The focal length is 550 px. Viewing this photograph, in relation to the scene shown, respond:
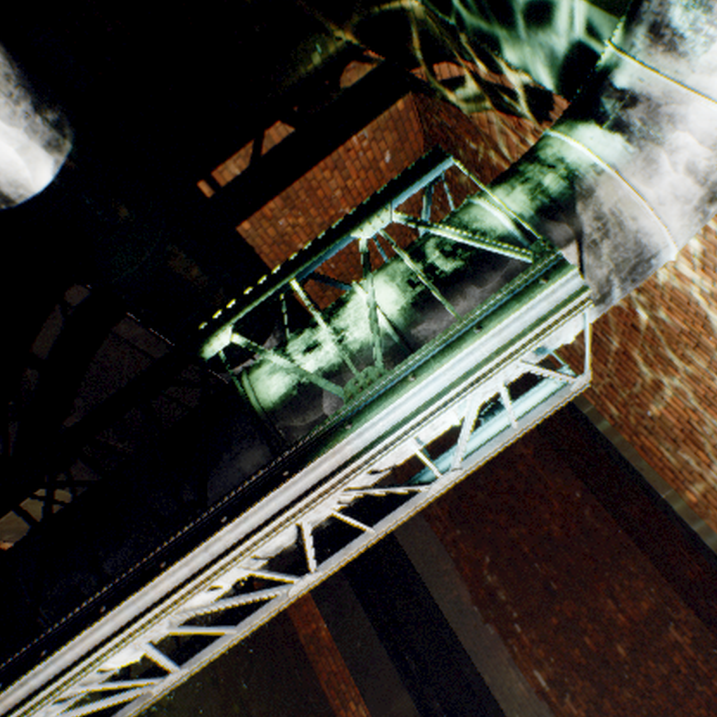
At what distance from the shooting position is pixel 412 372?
5.19 ft

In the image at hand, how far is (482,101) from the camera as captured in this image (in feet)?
15.3

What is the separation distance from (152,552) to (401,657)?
28.7 feet

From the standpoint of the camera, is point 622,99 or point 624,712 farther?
point 624,712

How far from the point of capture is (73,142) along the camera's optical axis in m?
2.57

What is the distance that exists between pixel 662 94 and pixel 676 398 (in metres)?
4.14

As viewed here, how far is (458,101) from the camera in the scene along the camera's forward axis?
4.84 meters

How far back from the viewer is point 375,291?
1.87 metres

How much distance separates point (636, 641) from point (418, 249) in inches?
403

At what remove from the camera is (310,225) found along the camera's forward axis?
6.97 meters

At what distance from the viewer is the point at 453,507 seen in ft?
37.6

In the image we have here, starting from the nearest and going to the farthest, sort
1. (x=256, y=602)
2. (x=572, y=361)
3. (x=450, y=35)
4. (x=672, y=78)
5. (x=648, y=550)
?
(x=672, y=78) → (x=256, y=602) → (x=450, y=35) → (x=572, y=361) → (x=648, y=550)

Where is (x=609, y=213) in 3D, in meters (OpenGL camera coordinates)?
(0.77, 0.44, -1.72)

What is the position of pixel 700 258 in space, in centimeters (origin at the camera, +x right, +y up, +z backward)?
(208, 60, -336)

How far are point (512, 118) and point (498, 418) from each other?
3.09m

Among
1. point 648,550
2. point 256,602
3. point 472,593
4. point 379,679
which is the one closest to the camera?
point 256,602

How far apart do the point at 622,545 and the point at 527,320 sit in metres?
10.2

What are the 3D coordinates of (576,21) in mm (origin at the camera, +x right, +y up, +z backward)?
(942, 1441, -2473)

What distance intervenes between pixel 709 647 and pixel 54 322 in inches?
428

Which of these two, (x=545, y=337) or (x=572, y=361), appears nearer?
(x=545, y=337)

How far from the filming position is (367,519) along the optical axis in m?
2.23

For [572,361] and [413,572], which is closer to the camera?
[572,361]

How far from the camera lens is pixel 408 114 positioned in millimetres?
6581
